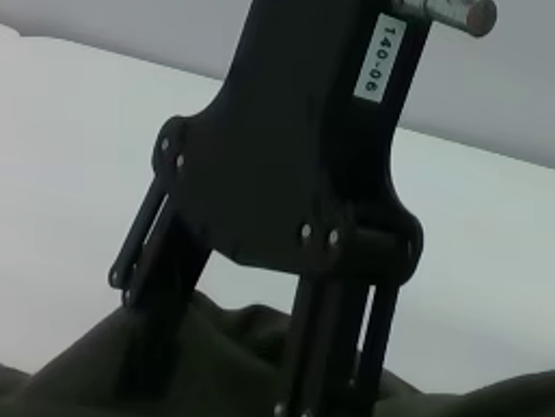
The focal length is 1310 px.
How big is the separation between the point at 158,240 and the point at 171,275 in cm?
1.2

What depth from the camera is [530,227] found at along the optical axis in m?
0.71

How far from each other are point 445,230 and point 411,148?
0.434 feet

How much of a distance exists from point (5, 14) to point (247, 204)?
0.60 meters

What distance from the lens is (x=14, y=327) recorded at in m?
0.51

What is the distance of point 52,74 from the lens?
816 millimetres

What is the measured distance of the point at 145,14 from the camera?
0.87 m

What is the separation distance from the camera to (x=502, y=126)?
828 mm

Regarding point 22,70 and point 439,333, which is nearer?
point 439,333

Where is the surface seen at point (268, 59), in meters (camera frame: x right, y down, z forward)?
(-0.002, -0.038, 0.334)

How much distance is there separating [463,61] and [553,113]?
0.07m

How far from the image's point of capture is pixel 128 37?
0.88 meters

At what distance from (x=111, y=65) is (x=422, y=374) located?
0.40 m

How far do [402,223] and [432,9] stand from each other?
0.179 ft

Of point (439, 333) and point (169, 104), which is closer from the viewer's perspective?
point (439, 333)

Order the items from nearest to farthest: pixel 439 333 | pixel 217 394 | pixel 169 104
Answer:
1. pixel 217 394
2. pixel 439 333
3. pixel 169 104

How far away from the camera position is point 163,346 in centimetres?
39.2

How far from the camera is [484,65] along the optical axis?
2.676ft

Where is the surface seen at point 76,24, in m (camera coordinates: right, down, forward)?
(-0.135, -0.124, 0.887)

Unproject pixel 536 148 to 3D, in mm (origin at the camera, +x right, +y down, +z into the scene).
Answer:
(164, -38, 826)

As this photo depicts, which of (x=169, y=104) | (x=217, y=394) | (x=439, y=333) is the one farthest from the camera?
(x=169, y=104)

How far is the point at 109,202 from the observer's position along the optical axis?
640mm
